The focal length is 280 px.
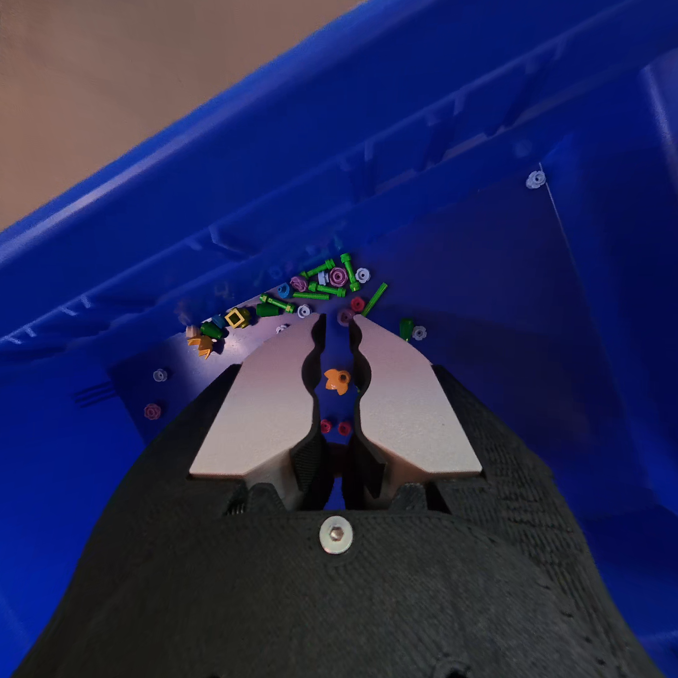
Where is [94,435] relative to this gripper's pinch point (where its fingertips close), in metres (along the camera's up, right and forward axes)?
(-0.061, -0.130, 0.008)

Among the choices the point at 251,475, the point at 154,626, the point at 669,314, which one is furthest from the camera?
the point at 669,314

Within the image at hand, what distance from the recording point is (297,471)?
0.231 feet

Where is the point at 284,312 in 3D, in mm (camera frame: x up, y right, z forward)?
(15, -31, 159)

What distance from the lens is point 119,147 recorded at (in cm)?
15.7

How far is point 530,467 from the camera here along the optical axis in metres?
0.064

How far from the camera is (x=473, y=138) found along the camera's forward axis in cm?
8.8

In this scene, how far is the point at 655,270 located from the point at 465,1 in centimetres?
12.0

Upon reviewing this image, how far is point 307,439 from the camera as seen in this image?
7.0cm

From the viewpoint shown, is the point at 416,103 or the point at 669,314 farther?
the point at 669,314

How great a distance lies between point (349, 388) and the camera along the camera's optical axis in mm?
159

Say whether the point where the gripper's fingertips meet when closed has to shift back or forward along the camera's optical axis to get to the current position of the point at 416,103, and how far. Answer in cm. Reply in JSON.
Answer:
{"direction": "back", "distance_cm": 7.9}

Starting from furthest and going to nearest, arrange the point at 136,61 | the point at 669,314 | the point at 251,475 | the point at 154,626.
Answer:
the point at 136,61 > the point at 669,314 > the point at 251,475 > the point at 154,626

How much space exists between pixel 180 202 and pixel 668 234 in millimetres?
156

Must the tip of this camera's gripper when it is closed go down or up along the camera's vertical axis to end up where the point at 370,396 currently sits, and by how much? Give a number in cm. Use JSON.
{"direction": "down", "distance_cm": 2.6}

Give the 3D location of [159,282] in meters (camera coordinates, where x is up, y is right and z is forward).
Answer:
(0.020, -0.062, 0.099)

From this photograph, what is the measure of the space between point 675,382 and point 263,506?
0.171 m

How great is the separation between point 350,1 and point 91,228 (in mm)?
162

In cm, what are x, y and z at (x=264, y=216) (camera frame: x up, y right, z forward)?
(3.7, -2.2, 8.6)

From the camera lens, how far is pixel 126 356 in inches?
6.75

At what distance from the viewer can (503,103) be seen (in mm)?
75

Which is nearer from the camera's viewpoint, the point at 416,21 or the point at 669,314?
the point at 416,21

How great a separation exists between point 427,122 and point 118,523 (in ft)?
0.369

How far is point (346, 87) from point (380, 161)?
1.17 inches

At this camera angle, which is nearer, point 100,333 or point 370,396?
point 370,396

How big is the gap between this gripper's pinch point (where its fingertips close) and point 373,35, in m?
0.105

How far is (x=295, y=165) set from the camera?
0.227 ft
